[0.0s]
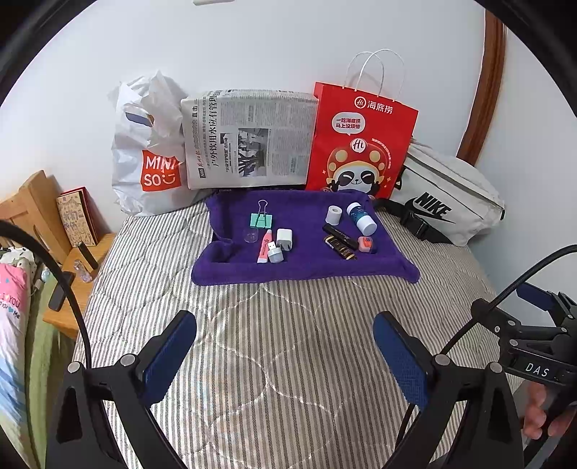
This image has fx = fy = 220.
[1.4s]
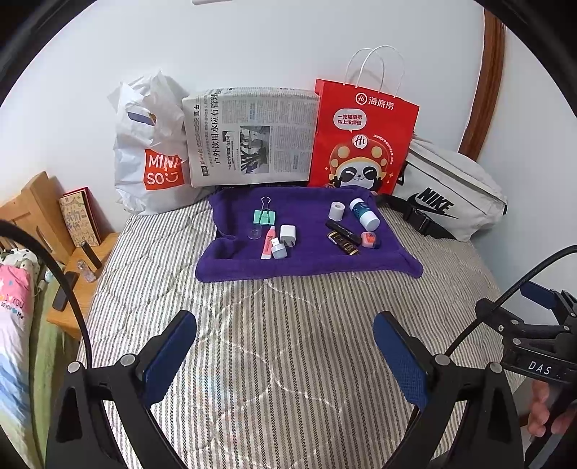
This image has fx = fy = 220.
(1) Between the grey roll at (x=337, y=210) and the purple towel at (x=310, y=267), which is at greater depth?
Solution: grey roll
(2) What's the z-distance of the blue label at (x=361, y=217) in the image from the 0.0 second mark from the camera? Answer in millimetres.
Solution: 431
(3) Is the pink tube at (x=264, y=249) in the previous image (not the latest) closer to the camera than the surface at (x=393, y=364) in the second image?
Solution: no
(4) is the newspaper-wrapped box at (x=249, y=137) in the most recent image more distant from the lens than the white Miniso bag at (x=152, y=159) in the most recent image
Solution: yes
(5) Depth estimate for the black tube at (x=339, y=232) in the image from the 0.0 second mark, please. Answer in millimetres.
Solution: 422
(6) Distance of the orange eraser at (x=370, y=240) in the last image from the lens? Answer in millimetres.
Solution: 394
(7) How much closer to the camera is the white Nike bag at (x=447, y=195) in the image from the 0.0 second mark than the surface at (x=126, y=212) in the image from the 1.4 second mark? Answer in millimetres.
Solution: 186
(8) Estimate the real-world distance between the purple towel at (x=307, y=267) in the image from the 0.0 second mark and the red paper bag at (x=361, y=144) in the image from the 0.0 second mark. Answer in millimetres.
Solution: 300
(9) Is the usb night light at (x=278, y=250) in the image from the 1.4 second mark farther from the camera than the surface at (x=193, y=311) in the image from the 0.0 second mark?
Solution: yes
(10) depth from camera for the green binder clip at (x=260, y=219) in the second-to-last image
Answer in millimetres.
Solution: 423
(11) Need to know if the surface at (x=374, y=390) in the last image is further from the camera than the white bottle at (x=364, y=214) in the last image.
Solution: no
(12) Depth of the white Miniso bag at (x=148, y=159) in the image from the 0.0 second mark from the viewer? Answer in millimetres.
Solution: 341
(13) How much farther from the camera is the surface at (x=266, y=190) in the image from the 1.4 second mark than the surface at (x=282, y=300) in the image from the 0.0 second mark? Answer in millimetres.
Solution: 134
